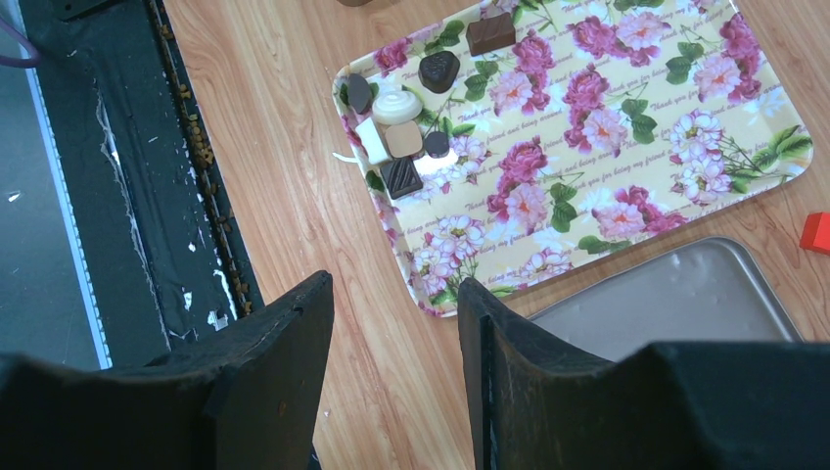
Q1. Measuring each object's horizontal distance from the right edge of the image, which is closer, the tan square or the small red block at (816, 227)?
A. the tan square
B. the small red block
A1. B. the small red block

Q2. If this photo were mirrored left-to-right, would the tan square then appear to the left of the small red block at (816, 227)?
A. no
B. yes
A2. A. no

